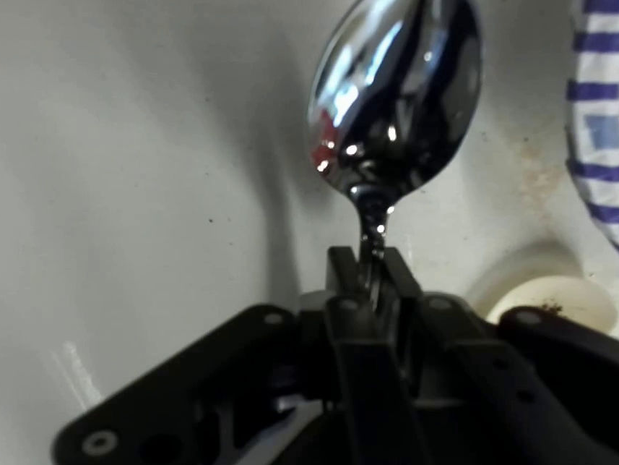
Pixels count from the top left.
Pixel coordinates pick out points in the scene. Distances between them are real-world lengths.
distance pixel (125, 430) to pixel (131, 143) = 13.4 cm
pixel (131, 143) z-depth = 19.5 cm
depth reading for pixel (152, 406) = 9.1 cm
pixel (125, 430) depth (from camera) = 8.5 cm
